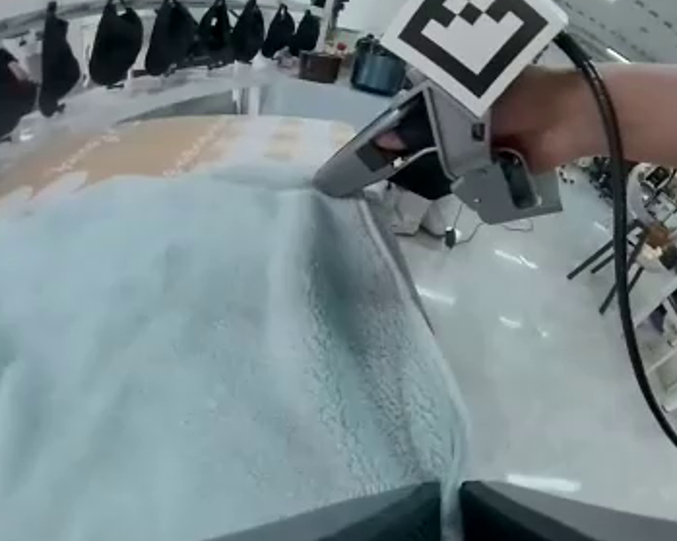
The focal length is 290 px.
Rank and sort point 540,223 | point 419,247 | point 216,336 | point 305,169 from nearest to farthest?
point 216,336 < point 305,169 < point 419,247 < point 540,223

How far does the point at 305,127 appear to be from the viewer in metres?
0.421

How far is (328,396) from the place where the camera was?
133 millimetres

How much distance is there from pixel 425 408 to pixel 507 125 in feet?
0.550

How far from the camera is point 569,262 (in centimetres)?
185.4

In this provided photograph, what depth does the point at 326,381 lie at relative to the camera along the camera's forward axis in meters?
0.138

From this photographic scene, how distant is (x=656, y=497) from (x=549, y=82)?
5.617ft

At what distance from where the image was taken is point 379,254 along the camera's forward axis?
19.5 centimetres

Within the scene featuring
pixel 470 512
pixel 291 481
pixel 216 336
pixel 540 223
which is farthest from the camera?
pixel 540 223

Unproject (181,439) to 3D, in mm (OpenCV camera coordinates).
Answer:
(-68, 63, 108)

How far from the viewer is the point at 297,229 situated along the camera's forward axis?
0.676ft

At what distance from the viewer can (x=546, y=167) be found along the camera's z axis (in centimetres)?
16.6

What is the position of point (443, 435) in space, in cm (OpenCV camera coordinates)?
(4.3, 7.3, 11.1)

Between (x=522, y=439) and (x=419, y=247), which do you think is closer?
(x=522, y=439)

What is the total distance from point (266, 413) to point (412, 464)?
0.233ft

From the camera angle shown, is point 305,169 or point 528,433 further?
point 528,433

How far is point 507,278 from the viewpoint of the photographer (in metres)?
1.603

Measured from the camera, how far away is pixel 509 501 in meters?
0.059

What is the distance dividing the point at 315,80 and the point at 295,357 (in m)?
1.597

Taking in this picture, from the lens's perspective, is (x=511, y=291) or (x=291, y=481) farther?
(x=511, y=291)

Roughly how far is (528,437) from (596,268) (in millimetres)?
1736

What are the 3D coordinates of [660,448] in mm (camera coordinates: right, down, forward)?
(1555, 845, 684)

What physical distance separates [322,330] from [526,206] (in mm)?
159
